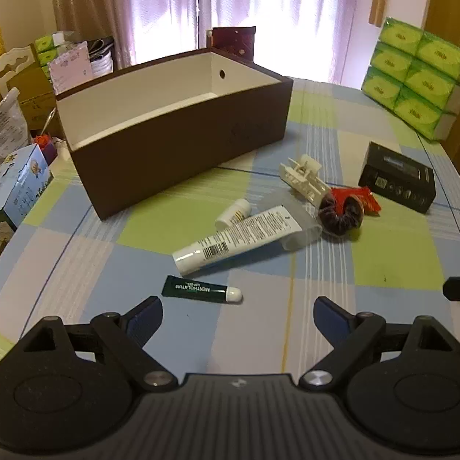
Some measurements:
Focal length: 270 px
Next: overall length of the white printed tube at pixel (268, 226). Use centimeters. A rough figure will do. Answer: 14 cm
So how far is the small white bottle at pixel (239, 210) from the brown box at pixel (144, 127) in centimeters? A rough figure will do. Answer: 15 cm
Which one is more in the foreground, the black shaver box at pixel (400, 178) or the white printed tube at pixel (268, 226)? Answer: the white printed tube
